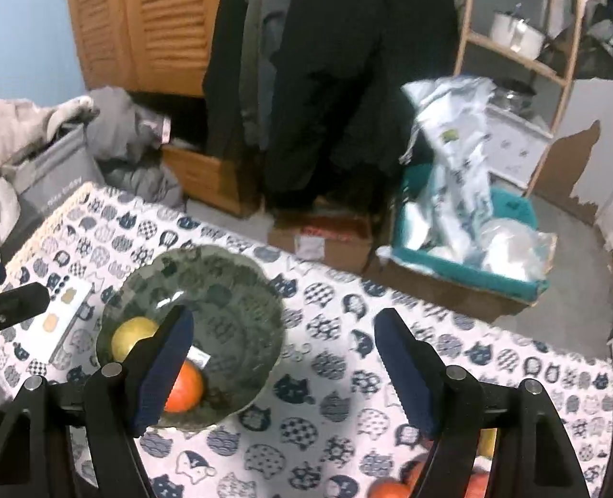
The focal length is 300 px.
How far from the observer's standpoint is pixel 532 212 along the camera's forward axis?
56.3 centimetres

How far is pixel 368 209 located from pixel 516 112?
0.532 m

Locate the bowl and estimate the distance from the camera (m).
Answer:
(219, 300), 0.394 m

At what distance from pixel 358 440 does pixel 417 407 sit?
0.271 metres

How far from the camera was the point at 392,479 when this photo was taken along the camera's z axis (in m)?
0.253

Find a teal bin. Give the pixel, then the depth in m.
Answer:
(468,262), 0.519 m

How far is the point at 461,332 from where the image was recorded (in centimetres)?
36.0

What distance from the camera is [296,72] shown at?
432mm

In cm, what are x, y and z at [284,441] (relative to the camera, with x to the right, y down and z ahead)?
(-1.9, 20.3, 26.3)

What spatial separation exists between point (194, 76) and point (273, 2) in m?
0.347

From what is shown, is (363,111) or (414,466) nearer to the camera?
(414,466)

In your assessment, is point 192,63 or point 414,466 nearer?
point 414,466

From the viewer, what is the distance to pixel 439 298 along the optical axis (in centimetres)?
54.9

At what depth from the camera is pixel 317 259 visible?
782mm

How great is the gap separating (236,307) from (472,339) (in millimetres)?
333

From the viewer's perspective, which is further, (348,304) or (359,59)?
(359,59)

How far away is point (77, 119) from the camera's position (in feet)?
1.788

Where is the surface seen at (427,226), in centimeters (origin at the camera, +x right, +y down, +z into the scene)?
(24.8, -4.4, 56.8)

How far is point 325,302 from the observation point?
37.8cm
